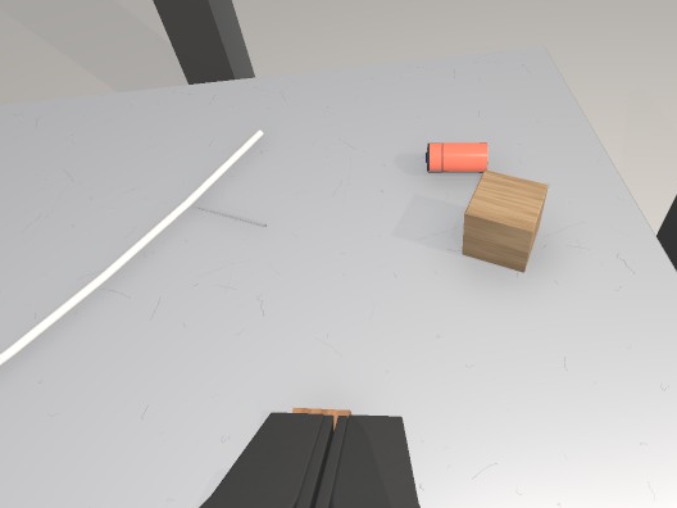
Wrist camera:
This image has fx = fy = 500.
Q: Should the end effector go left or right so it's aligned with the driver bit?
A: Left
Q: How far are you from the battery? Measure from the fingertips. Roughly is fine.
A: 343 mm
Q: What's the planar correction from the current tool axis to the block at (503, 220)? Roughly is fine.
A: Right 80 mm; up 23 mm
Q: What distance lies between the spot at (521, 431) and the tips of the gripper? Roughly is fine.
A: 225 mm
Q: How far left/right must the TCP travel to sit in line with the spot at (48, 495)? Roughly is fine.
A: Left 184 mm
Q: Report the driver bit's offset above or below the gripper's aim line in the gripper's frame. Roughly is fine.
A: Up 18 mm
